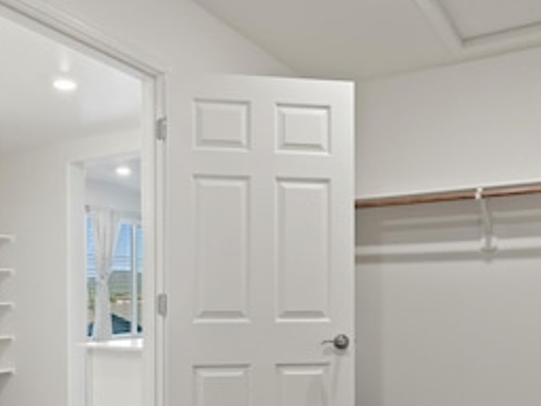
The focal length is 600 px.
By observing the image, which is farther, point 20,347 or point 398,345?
point 20,347

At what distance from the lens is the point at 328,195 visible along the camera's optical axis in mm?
2743

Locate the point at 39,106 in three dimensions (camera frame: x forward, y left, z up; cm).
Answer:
(455, 174, 69)

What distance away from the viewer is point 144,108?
271 centimetres

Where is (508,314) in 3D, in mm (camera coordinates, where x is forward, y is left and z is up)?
(3285, -1297, -622)

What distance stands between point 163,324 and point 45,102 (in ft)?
8.56

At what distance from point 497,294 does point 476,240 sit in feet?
1.08

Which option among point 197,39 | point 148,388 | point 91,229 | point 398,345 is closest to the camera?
point 148,388

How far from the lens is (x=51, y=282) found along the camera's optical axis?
539 cm

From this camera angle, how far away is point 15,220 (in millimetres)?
5727

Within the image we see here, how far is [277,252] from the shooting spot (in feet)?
8.63

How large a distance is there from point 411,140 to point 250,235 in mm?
1530

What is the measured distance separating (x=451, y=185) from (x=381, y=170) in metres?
0.44

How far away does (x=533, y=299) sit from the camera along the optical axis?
10.6 ft

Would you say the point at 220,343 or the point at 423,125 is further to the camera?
the point at 423,125

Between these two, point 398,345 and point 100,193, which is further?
point 100,193

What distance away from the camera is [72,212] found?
17.8 feet

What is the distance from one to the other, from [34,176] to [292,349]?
399 cm

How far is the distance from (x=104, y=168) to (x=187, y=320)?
4.02m

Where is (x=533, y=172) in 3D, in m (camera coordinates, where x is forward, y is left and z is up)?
(3.35, -1.40, 0.14)

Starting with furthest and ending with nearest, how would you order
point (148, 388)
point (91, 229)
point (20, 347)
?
point (91, 229), point (20, 347), point (148, 388)

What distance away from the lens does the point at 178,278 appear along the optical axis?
2.50 meters

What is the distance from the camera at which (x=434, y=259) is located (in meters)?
3.53
